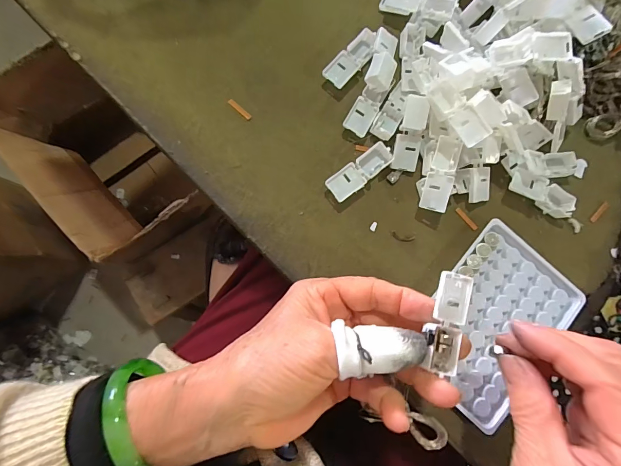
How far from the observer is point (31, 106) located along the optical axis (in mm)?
723

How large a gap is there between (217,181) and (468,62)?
20.5cm

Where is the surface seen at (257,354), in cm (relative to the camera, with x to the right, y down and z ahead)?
(-2.7, 6.2, 17.9)

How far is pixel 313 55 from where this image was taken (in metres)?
0.289

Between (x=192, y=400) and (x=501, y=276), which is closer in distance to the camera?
(x=192, y=400)

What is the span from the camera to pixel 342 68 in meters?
0.279

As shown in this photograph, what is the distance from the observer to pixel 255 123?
275mm

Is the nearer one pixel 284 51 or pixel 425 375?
pixel 425 375

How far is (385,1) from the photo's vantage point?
0.292m

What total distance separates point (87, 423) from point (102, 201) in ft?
2.079

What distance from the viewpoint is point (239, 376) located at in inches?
6.96

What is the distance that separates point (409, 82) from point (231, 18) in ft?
0.512

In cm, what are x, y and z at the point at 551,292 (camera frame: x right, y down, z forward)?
(18.6, 4.6, 27.2)

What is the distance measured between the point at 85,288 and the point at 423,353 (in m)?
0.981

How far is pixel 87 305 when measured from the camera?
36.46 inches

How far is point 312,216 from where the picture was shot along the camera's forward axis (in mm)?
269

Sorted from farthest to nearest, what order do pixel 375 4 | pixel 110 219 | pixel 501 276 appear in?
pixel 110 219 → pixel 375 4 → pixel 501 276

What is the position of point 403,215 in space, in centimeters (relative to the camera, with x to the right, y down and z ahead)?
(7.3, -1.4, 27.5)

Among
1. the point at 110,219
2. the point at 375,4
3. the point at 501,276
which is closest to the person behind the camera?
the point at 501,276

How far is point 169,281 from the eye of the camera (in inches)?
27.79

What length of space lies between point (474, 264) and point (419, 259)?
0.040m

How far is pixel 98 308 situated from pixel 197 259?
1.461 feet
